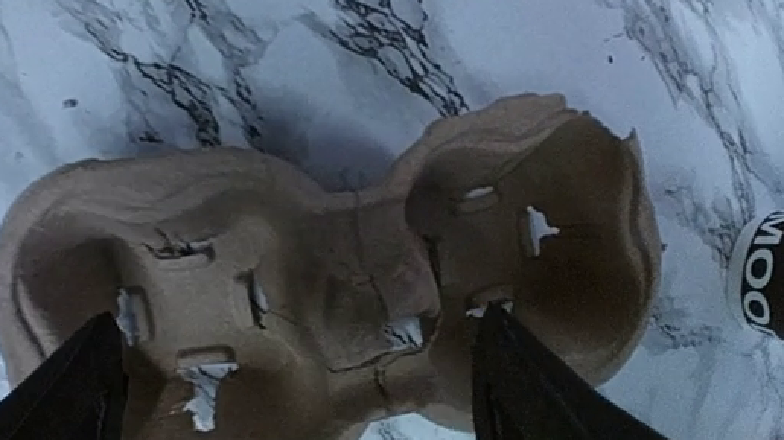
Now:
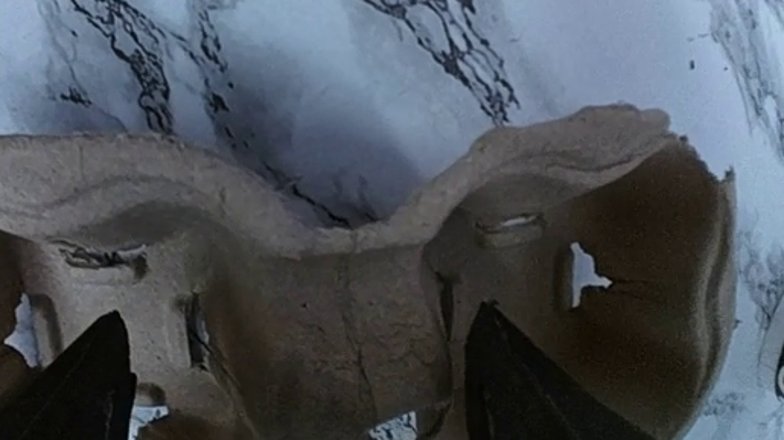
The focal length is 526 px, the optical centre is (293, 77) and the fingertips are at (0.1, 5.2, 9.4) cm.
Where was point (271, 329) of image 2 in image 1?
[311, 263]
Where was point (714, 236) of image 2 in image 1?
[627, 181]
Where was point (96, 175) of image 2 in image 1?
[192, 176]
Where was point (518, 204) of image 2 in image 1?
[470, 175]
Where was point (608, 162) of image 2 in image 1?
[523, 133]
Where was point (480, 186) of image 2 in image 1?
[434, 158]
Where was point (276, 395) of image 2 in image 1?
[320, 306]
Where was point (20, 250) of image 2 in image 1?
[118, 253]
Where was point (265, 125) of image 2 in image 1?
[288, 142]
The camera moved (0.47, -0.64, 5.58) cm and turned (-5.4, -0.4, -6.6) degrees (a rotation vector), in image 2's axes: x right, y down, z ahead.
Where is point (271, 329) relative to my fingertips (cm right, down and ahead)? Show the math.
Match in image 1: (311, 263)
Lens distortion: large, but it mostly cancels out here
With the camera's turn undone = (311, 263) rotated by (5.4, 0.4, 6.6) degrees = (296, 210)
Disparity in y = 210 − 329 = -119 px
Pixels from centre = 210 − 77 = 133 px
Depth = (focal length × move down − pixels from centre × move ahead) / disparity = (526 × (-0.64) − 133 × 5.58) / (-119) = (-336.64 − 742.14) / (-119) = -1078.78 / (-119) = 9.1 cm
Right of the camera ≈ -0.4 cm
Down from the camera ≈ 4.7 cm
From the fingertips = (right, down, depth) − fingertips = (-0.4, 4.7, 9.1) − (0.1, 5.2, 9.4) = (-0.5, -0.5, -0.3) cm
If I closed now, would that point be between the fingertips? yes
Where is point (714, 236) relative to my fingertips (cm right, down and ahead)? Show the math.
Match in image 1: (627, 181)
Lens distortion: too large to triangulate
Estimated depth ≈ 9.6 cm
Right of the camera ≈ 10.3 cm
Down from the camera ≈ 3.9 cm
From the fingertips = (right, down, depth) − fingertips = (10.3, 3.9, 9.6) − (0.1, 5.2, 9.4) = (10.2, -1.3, 0.2) cm
If I closed now, would that point be between the fingertips? no
